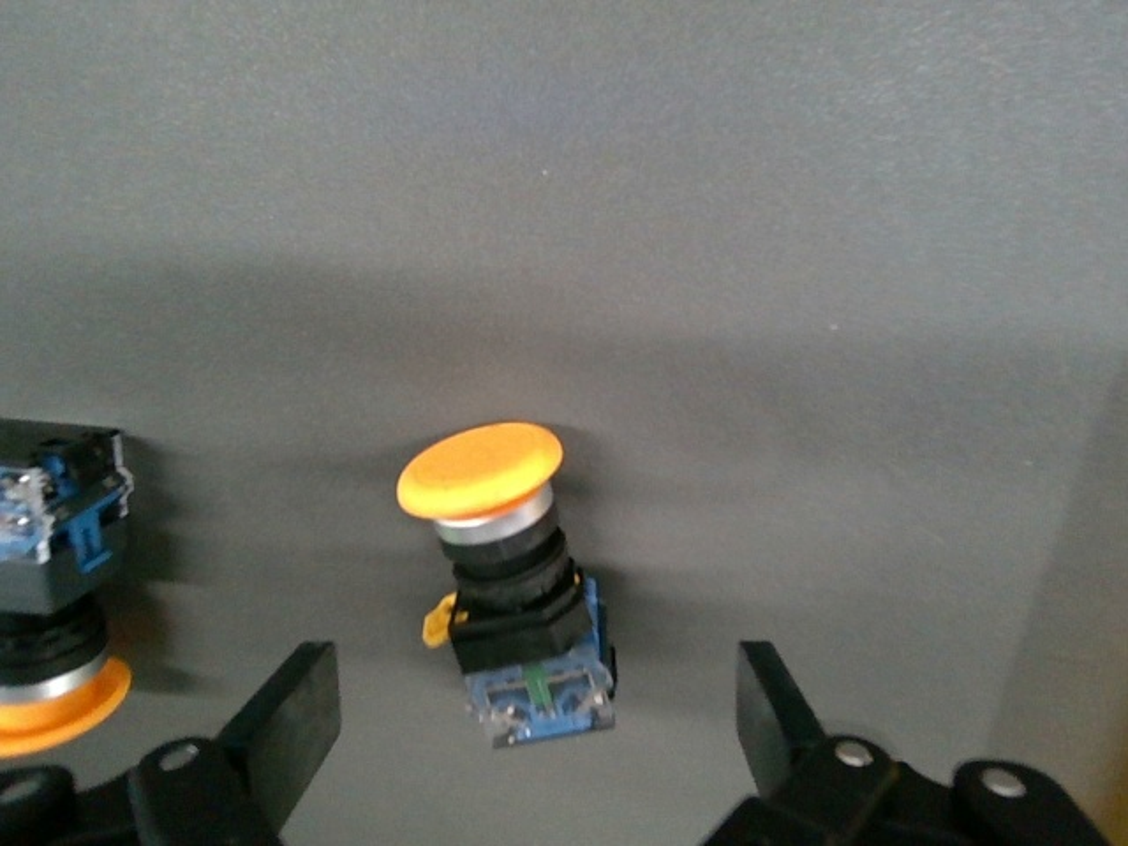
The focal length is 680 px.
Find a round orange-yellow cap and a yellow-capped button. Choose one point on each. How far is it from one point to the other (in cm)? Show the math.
Round orange-yellow cap: at (32, 727), depth ≈ 17.3 cm
Yellow-capped button: at (487, 467), depth ≈ 15.5 cm
Gap across the image ≈ 13.6 cm
Depth gap = 17.3 - 15.5 = 1.8 cm
Total distance = √(gap across the image² + depth gap²) = √(13.6² + 1.8²) = 13.7 cm
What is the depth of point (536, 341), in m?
0.169
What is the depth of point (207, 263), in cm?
16.5
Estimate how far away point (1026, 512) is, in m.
0.180
